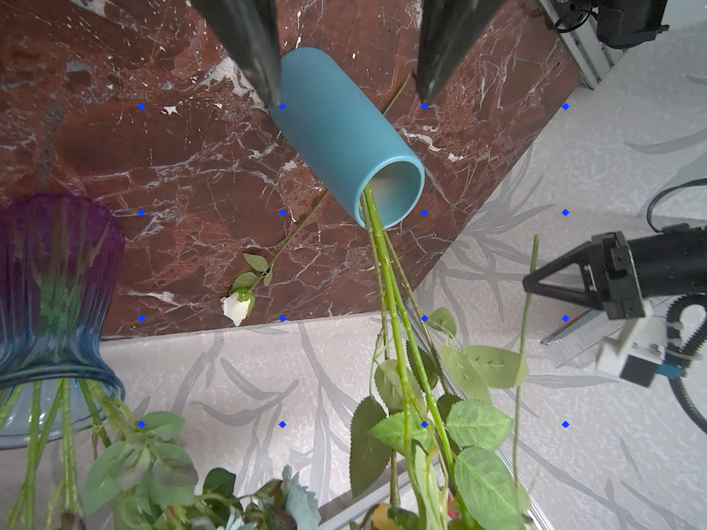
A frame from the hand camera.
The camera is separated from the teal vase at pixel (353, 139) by 10 in.
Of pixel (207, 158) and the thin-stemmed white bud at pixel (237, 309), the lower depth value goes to pixel (207, 158).
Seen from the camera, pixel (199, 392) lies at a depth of 22 in.
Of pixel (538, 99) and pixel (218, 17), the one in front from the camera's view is pixel (218, 17).
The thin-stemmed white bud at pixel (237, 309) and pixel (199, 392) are 7 in apart.
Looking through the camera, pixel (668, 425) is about 22 in away.
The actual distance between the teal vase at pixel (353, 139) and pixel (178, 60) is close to 8 in.
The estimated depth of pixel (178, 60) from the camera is 12 in.
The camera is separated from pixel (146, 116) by 13 in.
